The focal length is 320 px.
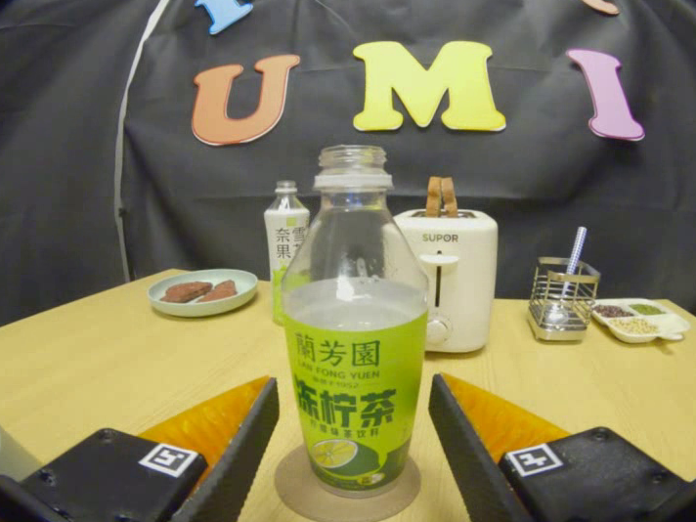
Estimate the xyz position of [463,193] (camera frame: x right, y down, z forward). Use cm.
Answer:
(22.9, -15.4, 58.2)

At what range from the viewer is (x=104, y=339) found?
36.7cm

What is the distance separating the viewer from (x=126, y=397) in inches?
9.67

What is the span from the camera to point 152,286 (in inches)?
20.13

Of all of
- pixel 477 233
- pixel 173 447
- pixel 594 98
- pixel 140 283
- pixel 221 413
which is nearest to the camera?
pixel 173 447

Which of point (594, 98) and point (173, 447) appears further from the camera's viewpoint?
point (594, 98)

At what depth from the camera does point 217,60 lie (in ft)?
2.109

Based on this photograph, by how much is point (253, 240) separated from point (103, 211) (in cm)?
52.5

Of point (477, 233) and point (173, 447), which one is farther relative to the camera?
point (477, 233)

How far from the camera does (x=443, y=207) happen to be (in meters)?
0.398

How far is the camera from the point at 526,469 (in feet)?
0.195

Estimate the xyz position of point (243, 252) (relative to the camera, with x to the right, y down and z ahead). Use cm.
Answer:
(-24.3, -2.2, 70.9)

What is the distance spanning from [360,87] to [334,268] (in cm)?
64.0

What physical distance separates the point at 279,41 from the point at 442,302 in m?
0.807

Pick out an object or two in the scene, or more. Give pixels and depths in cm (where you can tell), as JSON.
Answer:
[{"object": "wire holder", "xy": [561, 301]}, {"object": "round coaster", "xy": [349, 507]}, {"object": "table", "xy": [94, 369]}, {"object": "bottle", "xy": [356, 329], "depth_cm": 11.8}, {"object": "toaster", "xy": [453, 276], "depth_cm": 32.8}, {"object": "small plate", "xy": [201, 293], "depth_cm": 56.8}]

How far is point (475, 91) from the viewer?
1.748 ft

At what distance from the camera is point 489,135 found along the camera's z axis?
0.547 meters

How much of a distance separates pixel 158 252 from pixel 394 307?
0.860m
